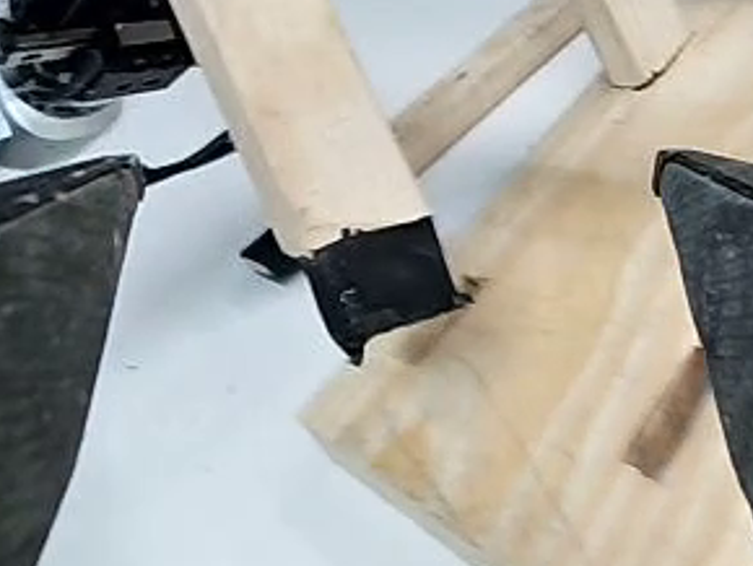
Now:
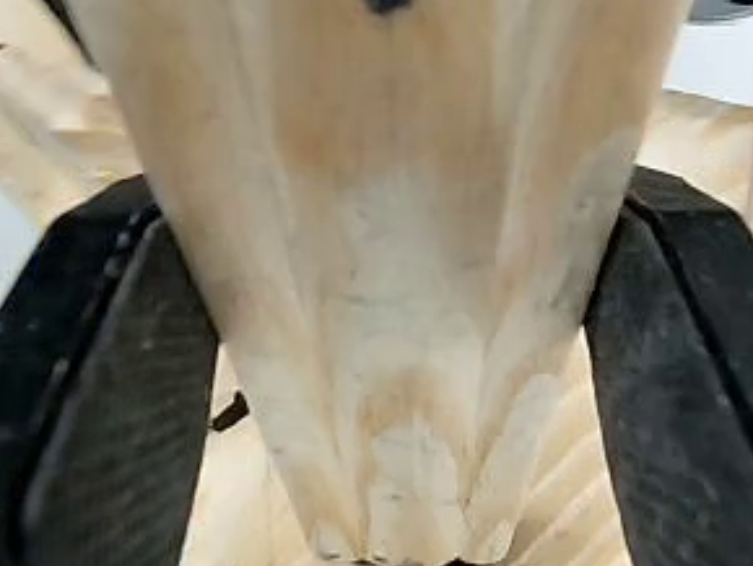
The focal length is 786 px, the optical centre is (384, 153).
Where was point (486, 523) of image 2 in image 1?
hidden
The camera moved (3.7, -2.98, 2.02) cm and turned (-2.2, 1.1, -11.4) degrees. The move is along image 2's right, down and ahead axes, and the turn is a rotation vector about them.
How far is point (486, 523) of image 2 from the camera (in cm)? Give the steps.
Same point in image 1: hidden, so can't triangulate
Estimated depth ≈ 12.0 cm
